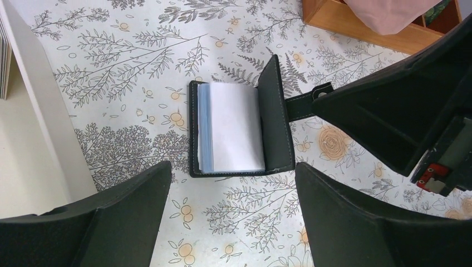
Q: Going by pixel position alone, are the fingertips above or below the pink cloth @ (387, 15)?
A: Below
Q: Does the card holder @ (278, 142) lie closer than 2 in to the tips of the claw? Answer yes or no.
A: No
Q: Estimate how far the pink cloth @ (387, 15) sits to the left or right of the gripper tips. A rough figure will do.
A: 7 in right
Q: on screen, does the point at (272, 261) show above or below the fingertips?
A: Below
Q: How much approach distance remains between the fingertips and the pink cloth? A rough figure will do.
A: 9 in
